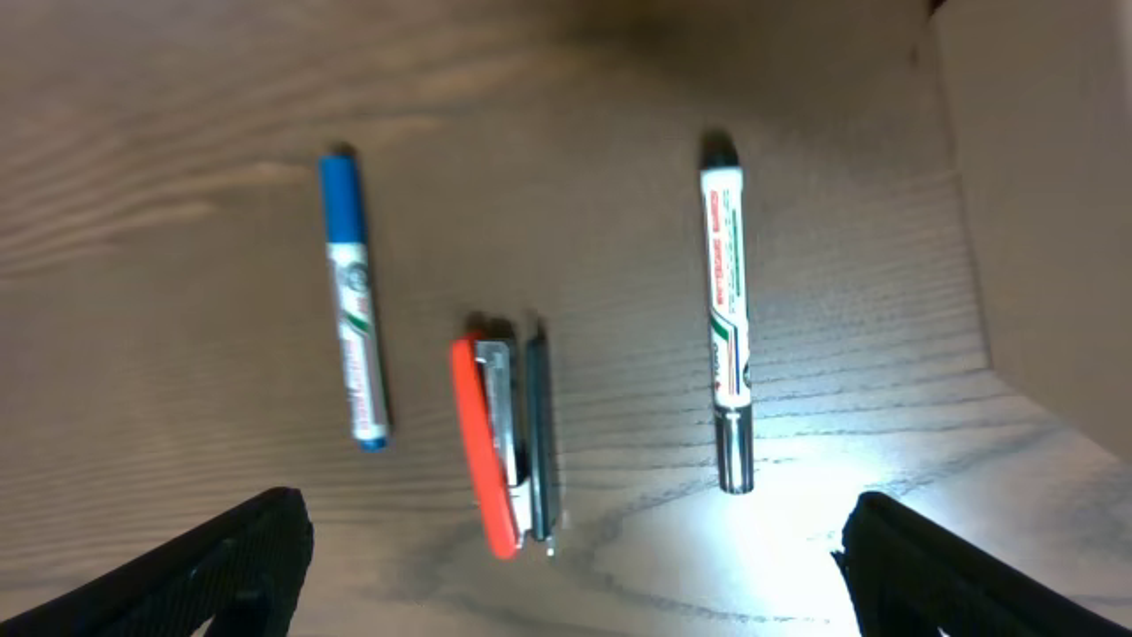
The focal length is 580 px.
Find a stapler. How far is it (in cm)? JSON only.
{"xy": [508, 452], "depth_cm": 25.5}
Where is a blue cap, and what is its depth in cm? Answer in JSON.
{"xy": [336, 167], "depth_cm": 25.5}
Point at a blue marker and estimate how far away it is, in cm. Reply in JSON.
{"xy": [347, 250], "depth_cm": 25.9}
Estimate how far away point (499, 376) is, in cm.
25.0
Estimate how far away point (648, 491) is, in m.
0.26
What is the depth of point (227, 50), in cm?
27.1
